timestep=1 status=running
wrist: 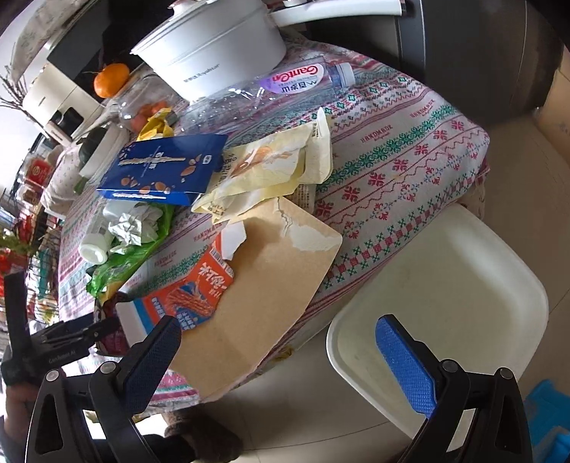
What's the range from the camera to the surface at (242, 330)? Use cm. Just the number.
19.3
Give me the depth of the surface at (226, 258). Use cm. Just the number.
21.9
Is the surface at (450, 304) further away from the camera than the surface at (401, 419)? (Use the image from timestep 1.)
Yes.
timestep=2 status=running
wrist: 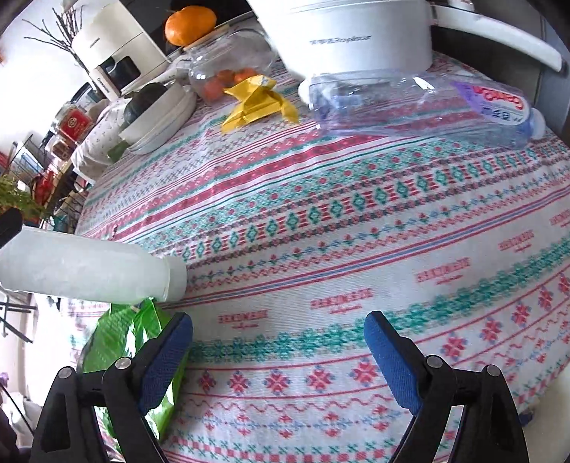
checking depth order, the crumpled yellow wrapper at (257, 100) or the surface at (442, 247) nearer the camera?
surface at (442, 247)
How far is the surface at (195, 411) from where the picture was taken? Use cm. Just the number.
12.9
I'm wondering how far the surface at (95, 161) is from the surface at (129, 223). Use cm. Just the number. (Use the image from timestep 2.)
46.2
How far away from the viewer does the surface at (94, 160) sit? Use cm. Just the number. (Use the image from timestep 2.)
50.7
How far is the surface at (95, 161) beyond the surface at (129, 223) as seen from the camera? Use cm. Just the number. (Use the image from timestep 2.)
22.8
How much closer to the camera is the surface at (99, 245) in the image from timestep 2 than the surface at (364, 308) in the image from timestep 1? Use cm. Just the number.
11.6
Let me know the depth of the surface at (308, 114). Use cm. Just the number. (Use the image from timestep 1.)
26.4
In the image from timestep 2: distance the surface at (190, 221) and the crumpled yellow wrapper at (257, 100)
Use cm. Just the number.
15.9
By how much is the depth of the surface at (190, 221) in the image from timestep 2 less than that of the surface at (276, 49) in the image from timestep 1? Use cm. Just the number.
7.1
